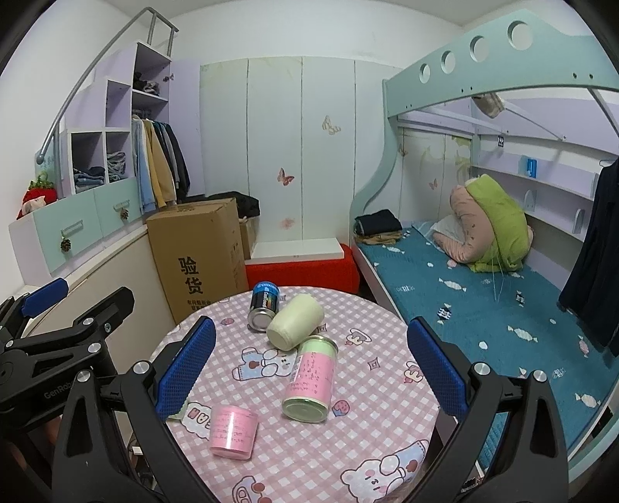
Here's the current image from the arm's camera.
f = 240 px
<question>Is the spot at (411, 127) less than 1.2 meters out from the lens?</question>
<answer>No</answer>
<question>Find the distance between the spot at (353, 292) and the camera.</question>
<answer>1.6 meters</answer>
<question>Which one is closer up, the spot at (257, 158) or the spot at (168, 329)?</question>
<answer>The spot at (168, 329)</answer>
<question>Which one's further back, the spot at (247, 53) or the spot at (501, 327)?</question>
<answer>The spot at (247, 53)</answer>
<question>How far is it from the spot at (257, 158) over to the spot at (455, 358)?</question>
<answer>1.7 meters</answer>
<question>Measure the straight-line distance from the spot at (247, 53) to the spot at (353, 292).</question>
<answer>1.9 meters</answer>
